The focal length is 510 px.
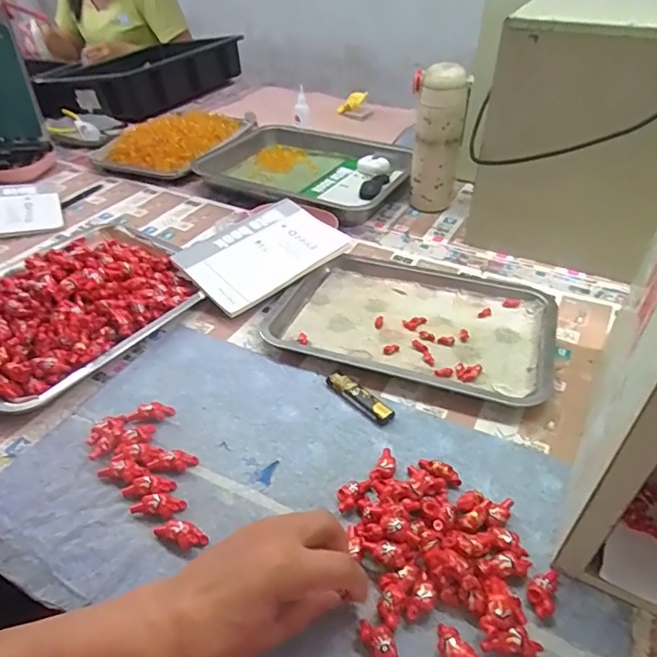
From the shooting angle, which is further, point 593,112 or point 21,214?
point 21,214

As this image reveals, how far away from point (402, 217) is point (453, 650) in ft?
2.074

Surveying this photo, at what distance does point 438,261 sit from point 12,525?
0.583 meters

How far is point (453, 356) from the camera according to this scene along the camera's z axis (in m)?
0.569

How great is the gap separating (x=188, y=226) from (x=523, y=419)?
0.582m

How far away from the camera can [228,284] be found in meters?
0.639

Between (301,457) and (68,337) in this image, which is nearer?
(301,457)

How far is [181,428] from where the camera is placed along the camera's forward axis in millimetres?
484

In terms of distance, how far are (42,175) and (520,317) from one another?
866 mm

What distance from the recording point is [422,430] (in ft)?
1.595

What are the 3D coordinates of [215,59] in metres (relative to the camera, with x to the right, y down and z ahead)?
(-0.284, -0.667, 1.311)

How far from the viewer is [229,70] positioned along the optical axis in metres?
1.356

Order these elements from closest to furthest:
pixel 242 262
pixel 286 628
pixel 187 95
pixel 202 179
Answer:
pixel 286 628, pixel 242 262, pixel 202 179, pixel 187 95

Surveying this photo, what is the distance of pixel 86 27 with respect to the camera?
1829 millimetres

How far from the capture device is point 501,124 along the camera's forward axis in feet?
2.116

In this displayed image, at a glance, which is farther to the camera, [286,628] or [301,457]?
[301,457]

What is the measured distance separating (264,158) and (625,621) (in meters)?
0.910

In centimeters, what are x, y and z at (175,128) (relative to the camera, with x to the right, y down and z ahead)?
(-30.3, -39.3, 102.9)

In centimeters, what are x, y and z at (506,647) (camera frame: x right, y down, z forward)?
(11.6, 20.9, 32.6)

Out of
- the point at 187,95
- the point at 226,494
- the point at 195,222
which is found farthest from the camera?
the point at 187,95

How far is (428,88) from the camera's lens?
0.734 meters

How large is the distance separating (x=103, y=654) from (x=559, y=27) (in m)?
0.689

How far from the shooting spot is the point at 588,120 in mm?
585
